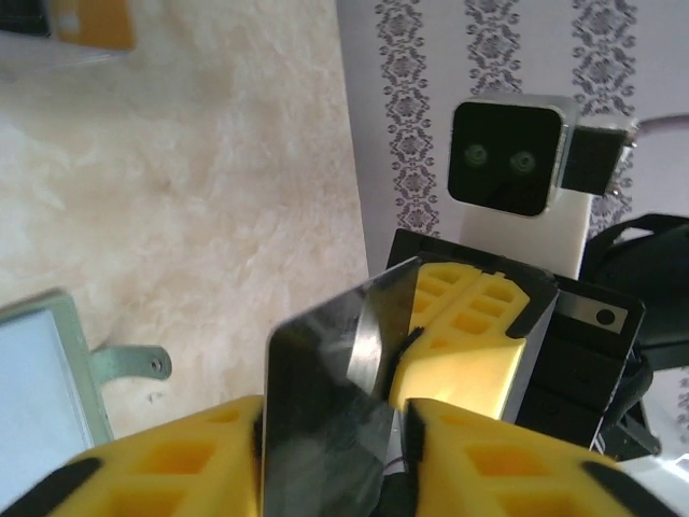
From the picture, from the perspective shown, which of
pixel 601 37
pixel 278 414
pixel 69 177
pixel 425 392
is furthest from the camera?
pixel 601 37

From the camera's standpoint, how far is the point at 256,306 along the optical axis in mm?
415

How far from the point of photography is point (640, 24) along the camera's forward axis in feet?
1.720

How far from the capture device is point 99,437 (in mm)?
257

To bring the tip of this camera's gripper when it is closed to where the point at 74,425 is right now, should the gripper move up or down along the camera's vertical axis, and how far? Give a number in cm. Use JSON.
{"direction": "down", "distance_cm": 6.1}

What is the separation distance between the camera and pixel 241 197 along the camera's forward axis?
39.7 centimetres

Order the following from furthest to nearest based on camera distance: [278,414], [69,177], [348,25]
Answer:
[348,25], [69,177], [278,414]

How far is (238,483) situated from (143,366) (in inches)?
8.70

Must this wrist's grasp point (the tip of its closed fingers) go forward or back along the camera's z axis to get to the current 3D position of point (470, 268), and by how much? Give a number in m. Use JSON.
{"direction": "forward", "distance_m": 0.064}

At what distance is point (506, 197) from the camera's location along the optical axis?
16.6cm

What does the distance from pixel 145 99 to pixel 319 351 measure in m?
0.288

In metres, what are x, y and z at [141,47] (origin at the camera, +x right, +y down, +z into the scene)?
(-0.139, -0.152, 0.297)

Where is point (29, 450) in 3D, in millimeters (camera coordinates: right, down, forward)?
(-161, 99, 219)

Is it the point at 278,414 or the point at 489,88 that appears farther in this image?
the point at 489,88

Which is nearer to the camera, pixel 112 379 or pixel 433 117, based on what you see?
pixel 112 379

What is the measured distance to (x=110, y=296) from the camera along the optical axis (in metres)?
0.271

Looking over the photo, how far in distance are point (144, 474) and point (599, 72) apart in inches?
26.76

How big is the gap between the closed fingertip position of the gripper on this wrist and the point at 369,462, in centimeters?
3.1

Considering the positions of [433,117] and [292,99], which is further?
[433,117]

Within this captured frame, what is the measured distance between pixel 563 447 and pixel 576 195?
4.60 inches

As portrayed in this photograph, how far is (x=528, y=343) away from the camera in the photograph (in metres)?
0.125

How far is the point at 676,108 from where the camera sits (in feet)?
1.737

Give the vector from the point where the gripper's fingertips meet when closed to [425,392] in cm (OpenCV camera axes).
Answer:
(2.3, 0.1, 2.1)

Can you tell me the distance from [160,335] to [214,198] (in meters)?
0.124

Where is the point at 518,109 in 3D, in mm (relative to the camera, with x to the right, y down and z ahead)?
(65, -55, 152)

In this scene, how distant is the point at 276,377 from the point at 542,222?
13.6cm

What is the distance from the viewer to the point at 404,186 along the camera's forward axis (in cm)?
69.3
